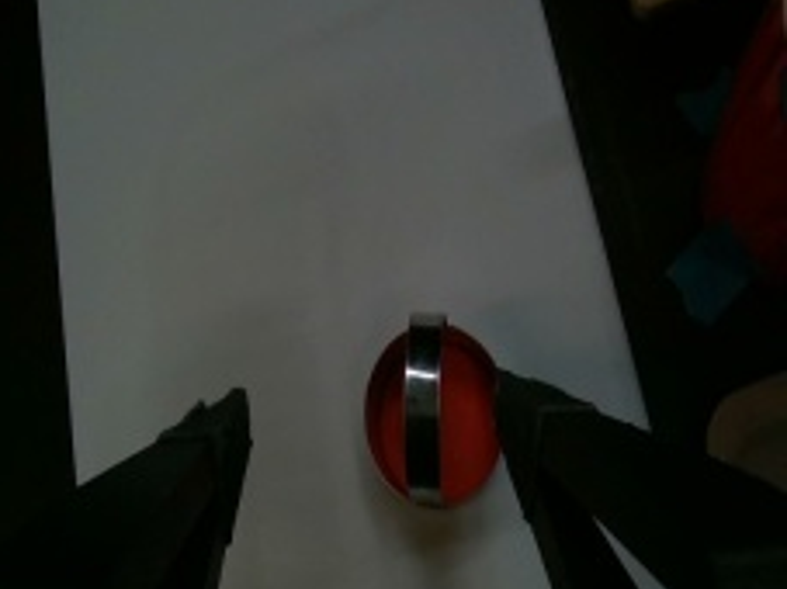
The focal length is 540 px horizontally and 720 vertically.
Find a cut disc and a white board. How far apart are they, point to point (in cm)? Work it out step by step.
Cut disc: at (473, 420), depth ≈ 22.2 cm
White board: at (282, 178), depth ≈ 27.5 cm
Gap across the image ≈ 12.0 cm
Depth gap = 27.5 − 22.2 = 5.3 cm
Straight-line distance = √(gap across the image² + depth gap²) = √(12.0² + 5.3²) = 13.1 cm
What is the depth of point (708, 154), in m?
0.227
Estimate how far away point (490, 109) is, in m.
0.254
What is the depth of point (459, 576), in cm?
23.2
